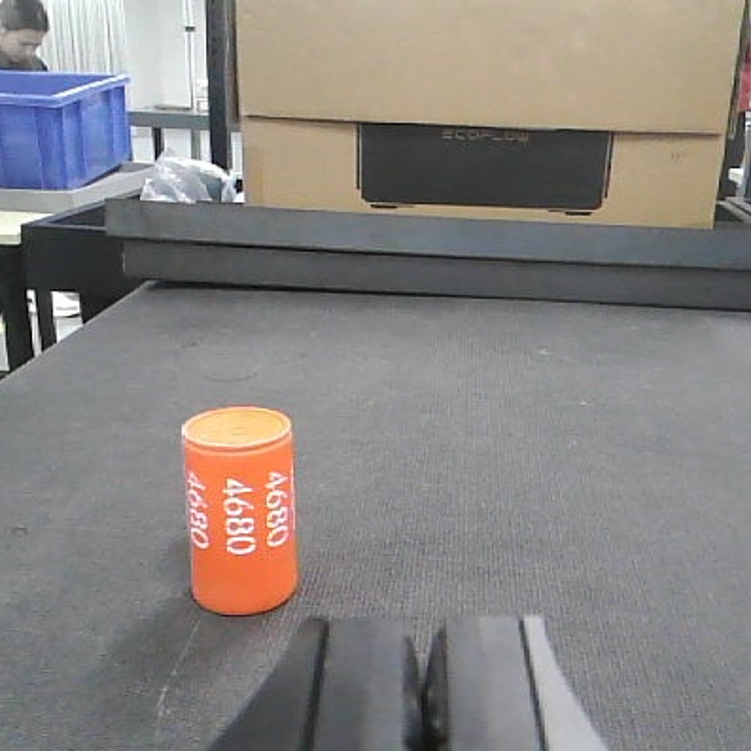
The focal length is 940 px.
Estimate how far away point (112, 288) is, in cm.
136.8
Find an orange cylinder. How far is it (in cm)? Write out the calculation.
Position in the image: (241, 513)
Endpoints: (235, 406), (249, 614)
Span in the image = √((249 - 235)² + (614 - 406)²) = 208 px
Real span ≈ 9.0 cm
Distance = focal length × real span / span in the image = 940 × 9.0 / 208 = 40.7 cm
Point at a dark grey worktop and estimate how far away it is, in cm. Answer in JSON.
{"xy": [731, 492], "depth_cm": 53.8}
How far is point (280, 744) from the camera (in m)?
0.087
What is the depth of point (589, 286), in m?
0.919
